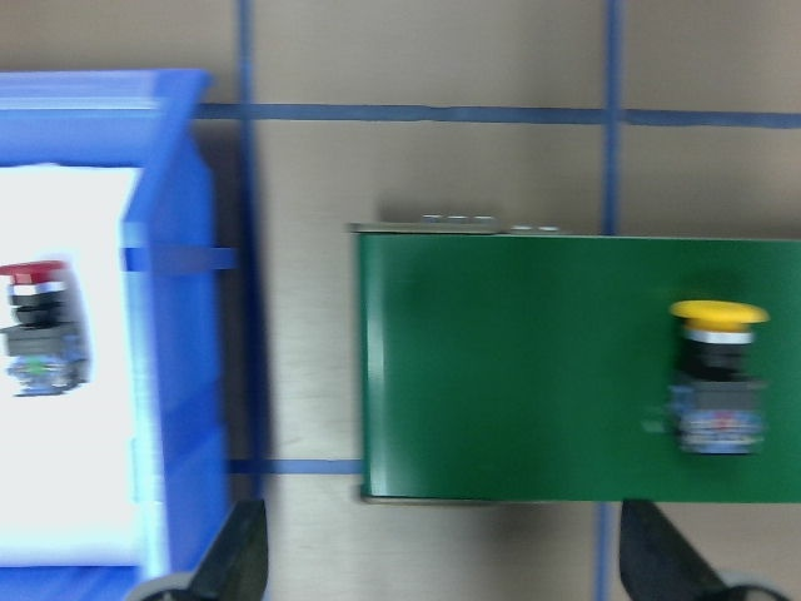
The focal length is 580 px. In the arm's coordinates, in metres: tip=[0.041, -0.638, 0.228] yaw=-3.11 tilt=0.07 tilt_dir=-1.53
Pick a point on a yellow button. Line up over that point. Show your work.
Yellow button: at (716, 377)
Going straight down, the gripper lands at: (428, 392)
Offset right in the image ≈ 0.153 m
Offset up in the image ≈ 0.008 m
Image right, in the arm's axes = (cos(yaw), sin(yaw)) = (cos(-3.11), sin(-3.11)) = (-1.000, -0.032)
Image up, in the arm's axes = (-sin(yaw), cos(yaw)) = (0.032, -1.000)
Move = offset right × image right + offset up × image up = 0.153 × (-1.000, -0.032) + 0.008 × (0.032, -1.000) = (-0.153, -0.013) m
Goal = tip + move = (0.041, -0.638) + (-0.153, -0.013) = (-0.112, -0.651) m
Length of the move = √((-0.153)² + (-0.013)²) = 0.154 m
Lined up before the move (within 0.02 m)? 0.154 ≥ 0.02, so no
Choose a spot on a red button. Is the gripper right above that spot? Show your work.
Red button: at (40, 331)
Going straight down, the gripper lands at: (428, 392)
Offset right in the image ≈ -0.233 m
Offset up in the image ≈ 0.037 m
Image right, in the arm's axes = (cos(yaw), sin(yaw)) = (cos(-3.11), sin(-3.11)) = (-1.000, -0.032)
Image up, in the arm's axes = (-sin(yaw), cos(yaw)) = (0.032, -1.000)
Move = offset right × image right + offset up × image up = -0.233 × (-1.000, -0.032) + 0.037 × (0.032, -1.000) = (0.234, -0.030) m
Goal = tip + move = (0.041, -0.638) + (0.234, -0.030) = (0.275, -0.668) m
Length of the move = √(0.234² + (-0.030)²) = 0.236 m
Lined up (within 0.02 m)? 0.236 ≥ 0.02, so no
